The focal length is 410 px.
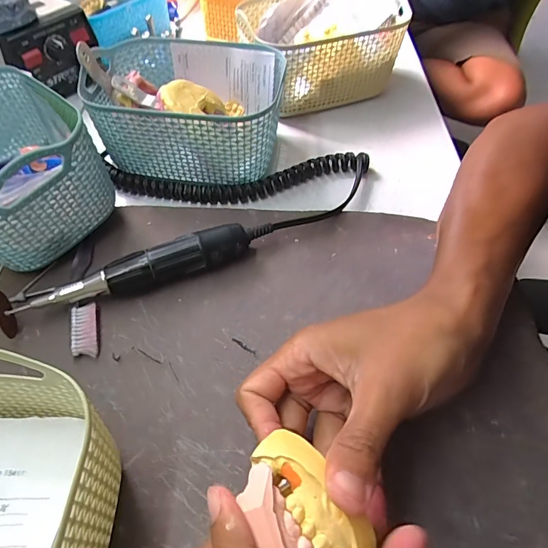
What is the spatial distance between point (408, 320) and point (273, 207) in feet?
0.576

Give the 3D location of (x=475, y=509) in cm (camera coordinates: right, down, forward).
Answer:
(10.5, 12.4, 23.2)

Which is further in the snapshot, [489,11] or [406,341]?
[489,11]

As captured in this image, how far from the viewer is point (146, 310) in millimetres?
289

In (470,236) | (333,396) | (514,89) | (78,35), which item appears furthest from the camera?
(514,89)

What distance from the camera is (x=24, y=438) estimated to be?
0.687ft

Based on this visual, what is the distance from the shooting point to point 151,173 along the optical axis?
358 millimetres

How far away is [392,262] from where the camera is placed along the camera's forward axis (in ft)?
1.061

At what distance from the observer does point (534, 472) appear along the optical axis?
0.243m

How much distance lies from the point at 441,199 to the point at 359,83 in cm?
17.4

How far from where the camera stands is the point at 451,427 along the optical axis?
0.255 metres

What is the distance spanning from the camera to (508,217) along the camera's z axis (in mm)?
275

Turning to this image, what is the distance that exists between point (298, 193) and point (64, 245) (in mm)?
201

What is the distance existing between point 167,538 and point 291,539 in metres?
0.092

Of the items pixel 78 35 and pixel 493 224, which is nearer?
pixel 493 224

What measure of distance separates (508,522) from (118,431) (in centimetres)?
21.8

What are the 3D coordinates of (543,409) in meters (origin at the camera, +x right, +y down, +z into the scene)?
(0.161, 0.081, 0.264)

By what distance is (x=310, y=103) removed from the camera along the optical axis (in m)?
0.421

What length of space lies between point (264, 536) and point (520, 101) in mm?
1123

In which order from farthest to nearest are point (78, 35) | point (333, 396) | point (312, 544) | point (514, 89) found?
point (514, 89) → point (78, 35) → point (333, 396) → point (312, 544)

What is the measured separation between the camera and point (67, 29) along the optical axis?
406mm

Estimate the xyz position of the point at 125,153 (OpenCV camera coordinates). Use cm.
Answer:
(-13.1, -10.6, 34.3)
